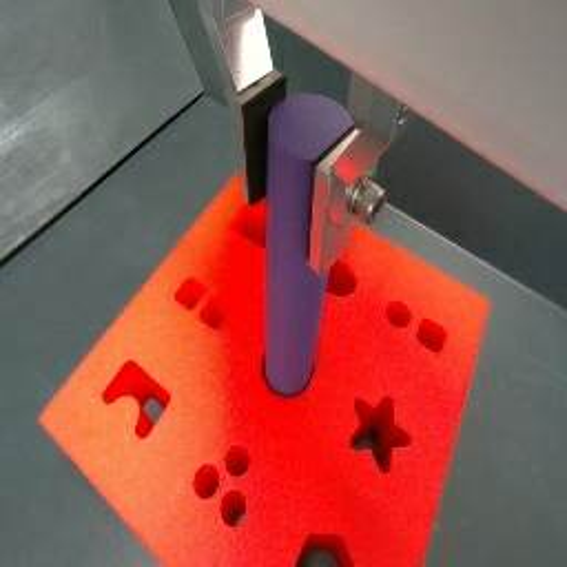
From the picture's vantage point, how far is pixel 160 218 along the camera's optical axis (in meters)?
0.37

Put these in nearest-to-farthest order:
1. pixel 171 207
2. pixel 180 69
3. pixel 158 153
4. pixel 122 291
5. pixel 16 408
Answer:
pixel 16 408
pixel 122 291
pixel 171 207
pixel 158 153
pixel 180 69

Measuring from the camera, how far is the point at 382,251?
28.4cm

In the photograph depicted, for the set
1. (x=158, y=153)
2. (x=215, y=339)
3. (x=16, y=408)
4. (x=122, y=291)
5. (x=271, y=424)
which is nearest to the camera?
(x=271, y=424)

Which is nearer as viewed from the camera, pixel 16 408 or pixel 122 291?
pixel 16 408

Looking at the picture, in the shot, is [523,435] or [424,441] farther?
[523,435]

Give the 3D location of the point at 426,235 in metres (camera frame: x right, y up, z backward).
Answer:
(0.155, 0.037, -0.358)

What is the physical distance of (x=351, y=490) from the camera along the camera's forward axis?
201 millimetres

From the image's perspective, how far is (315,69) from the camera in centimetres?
37.5

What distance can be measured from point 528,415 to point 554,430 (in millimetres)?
19

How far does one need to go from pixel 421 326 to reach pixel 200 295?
0.17m

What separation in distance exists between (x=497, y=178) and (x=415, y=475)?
0.730ft

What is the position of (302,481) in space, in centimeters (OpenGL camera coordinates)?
(1.5, -8.8, -20.4)

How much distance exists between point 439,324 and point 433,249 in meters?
0.12

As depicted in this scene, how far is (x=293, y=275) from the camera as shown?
0.16 meters

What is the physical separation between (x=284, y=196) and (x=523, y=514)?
0.811ft

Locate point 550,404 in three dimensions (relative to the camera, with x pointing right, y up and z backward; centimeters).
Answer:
(21.9, -7.3, -27.5)

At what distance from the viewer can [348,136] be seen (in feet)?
0.42

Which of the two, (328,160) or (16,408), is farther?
(16,408)

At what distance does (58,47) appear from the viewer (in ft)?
1.26

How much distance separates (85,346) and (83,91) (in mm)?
232

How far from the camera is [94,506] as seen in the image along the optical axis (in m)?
0.24

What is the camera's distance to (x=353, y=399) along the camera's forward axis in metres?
0.23
